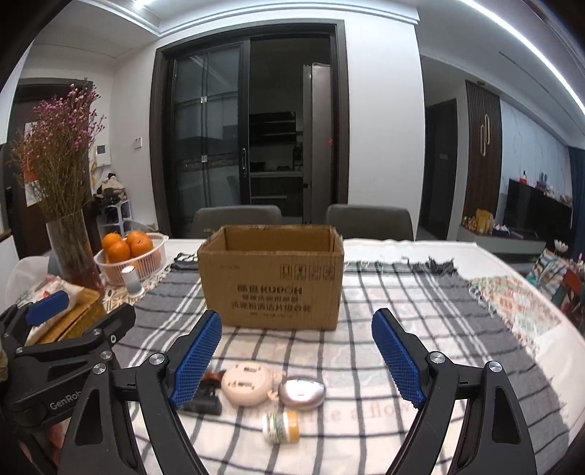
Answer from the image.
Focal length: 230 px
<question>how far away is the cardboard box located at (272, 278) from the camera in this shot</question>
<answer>33.8 centimeters.</answer>
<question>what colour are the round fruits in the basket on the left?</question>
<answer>orange</answer>
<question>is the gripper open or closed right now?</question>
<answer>it's open</answer>
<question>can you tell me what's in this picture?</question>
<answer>a black gripper with blue pads reaches over a table with a striped cloth, where a brown box and a few small items sit, with a basket of orange fruit and a vase of dried flowers to the left and a room with tall dark-framed doors behind.</answer>
